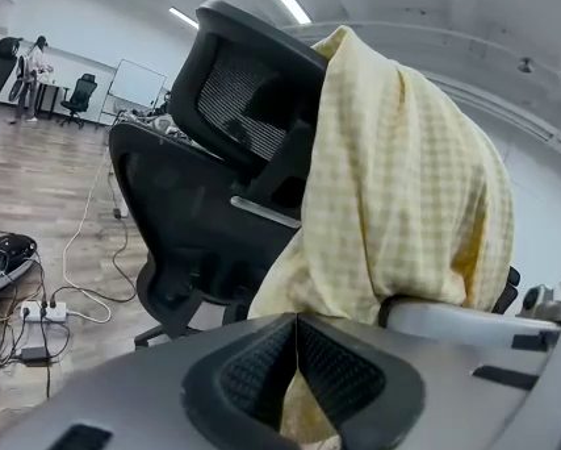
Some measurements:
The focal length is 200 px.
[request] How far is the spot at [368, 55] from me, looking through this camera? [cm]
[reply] The camera is 7.5 cm from the spot at [368, 55].
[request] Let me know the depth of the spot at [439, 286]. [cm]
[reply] It's roughly 8.1 cm from the lens.
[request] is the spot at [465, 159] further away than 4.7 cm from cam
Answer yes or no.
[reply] yes
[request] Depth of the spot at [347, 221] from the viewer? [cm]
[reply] It's about 9.7 cm away.
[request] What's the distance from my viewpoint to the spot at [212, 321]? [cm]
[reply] Looks like 51.3 cm.
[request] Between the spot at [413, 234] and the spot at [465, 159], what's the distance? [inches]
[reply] Somewhere around 1.9 in.
